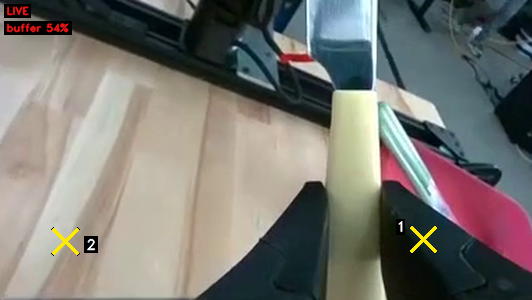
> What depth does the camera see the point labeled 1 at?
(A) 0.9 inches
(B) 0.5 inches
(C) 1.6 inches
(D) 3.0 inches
D
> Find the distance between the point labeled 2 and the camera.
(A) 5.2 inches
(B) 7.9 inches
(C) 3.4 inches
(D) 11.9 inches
D
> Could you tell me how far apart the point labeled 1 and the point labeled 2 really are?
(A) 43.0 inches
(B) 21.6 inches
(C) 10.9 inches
C
